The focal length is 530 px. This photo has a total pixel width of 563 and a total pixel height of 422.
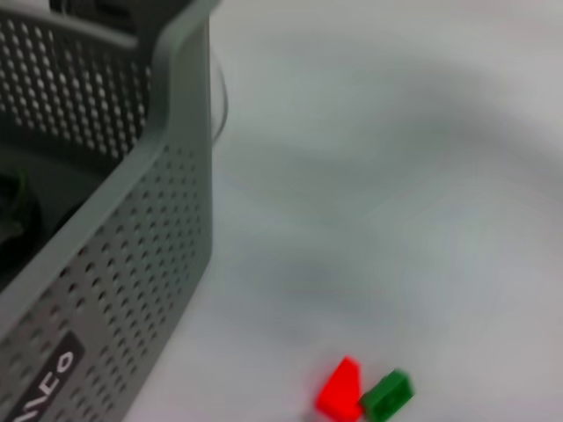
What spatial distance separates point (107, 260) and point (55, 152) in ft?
0.71

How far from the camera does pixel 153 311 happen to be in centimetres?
27.5

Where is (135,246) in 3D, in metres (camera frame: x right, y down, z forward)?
(-0.061, 0.014, 0.234)

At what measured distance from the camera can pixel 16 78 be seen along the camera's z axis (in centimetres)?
35.8

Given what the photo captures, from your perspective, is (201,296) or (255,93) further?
(255,93)

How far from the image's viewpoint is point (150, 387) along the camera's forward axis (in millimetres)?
303

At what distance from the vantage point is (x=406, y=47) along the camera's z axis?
54.1 centimetres

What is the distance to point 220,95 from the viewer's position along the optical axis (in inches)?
18.66

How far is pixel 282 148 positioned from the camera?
0.43 metres

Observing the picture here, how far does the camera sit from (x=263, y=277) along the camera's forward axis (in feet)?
1.16

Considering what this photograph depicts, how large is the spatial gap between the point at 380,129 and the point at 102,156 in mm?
226

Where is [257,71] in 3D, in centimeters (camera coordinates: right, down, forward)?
(-1.7, -13.4, 50.4)

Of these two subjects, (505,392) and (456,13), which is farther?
(456,13)

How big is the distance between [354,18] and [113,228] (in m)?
0.45

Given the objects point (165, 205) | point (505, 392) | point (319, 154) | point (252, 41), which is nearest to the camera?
point (165, 205)

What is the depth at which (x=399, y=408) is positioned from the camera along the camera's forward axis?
0.30 metres

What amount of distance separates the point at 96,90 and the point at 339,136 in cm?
19.8
